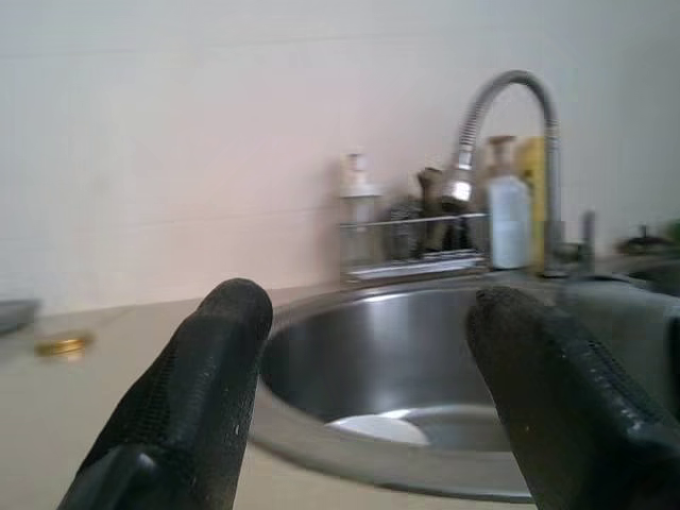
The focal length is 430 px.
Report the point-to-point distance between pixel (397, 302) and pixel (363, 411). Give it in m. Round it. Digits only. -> 0.14
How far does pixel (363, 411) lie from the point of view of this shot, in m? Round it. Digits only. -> 0.52
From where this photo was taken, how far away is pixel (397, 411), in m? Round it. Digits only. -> 0.54
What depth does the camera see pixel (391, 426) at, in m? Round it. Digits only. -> 0.48
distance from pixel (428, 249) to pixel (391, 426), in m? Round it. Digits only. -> 0.24
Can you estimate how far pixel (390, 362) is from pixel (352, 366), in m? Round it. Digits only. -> 0.06
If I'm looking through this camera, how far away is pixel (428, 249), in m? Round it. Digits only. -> 0.60
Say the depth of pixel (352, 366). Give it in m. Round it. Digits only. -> 0.52
